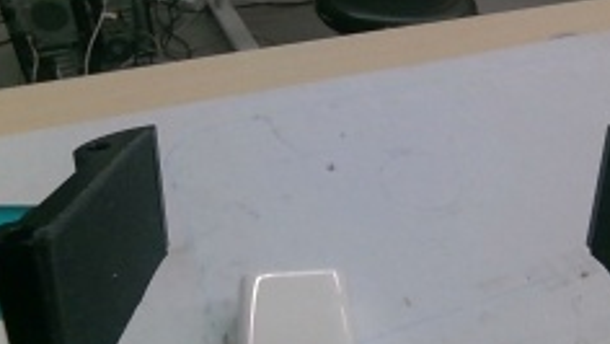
Which is at a greater distance from the camera, the surface at <259, 21> or the adapter at <298, 334>? Answer in JSON. -> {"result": "surface at <259, 21>"}
Which is at a greater distance from the camera, the surface at <303, 200> or the surface at <73, 60>? Answer in JSON. -> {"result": "surface at <73, 60>"}
Which is at a greater distance from the camera, the surface at <350, 21> or the surface at <541, 91>? Answer in JSON. -> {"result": "surface at <350, 21>"}
Which is at a greater distance from the camera, the surface at <337, 262> or the surface at <319, 306>? Answer in JSON. -> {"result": "surface at <337, 262>"}
